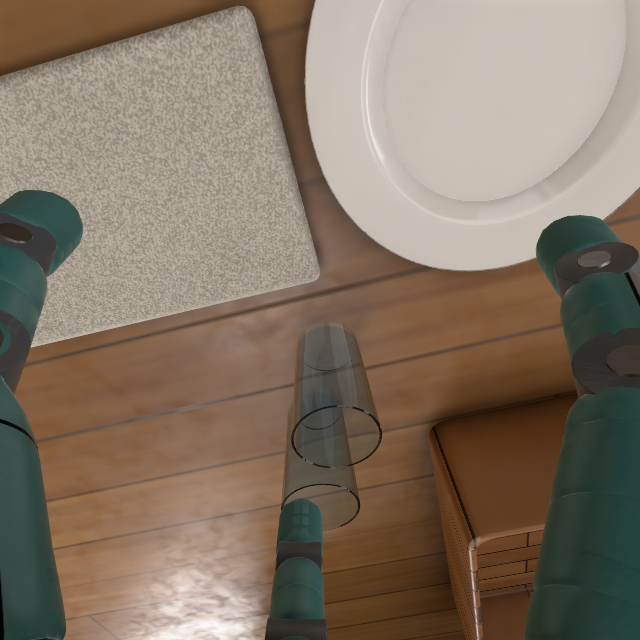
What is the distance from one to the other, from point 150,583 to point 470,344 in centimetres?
61.9

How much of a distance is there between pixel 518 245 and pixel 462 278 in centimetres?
5.6

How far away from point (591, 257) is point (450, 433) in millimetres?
402

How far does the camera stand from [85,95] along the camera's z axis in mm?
273

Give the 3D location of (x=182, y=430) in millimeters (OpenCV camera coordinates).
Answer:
(-158, 127, 470)

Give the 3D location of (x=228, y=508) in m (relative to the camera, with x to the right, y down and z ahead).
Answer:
(-0.123, 0.254, 0.553)

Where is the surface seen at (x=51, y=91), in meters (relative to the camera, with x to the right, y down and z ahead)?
(-0.177, -0.151, 0.271)

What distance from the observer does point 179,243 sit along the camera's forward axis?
1.088ft

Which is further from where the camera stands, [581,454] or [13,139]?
[13,139]

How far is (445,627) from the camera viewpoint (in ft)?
2.583

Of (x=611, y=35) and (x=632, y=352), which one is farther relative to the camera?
(x=611, y=35)

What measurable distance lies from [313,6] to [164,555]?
68.6cm

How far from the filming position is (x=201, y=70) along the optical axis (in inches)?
10.58

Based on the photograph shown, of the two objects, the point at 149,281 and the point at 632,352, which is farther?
the point at 149,281

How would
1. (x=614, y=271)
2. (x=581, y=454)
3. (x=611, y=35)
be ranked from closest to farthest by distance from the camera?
(x=581, y=454)
(x=614, y=271)
(x=611, y=35)

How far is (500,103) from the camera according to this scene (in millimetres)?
299

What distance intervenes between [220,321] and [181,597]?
1.815ft

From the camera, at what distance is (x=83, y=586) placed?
644 mm

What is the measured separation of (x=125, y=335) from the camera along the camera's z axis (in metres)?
0.398

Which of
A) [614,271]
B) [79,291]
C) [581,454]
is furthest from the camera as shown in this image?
[79,291]

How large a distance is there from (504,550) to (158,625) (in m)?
0.606

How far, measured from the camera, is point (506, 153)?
318 millimetres

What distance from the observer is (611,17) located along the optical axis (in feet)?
0.901
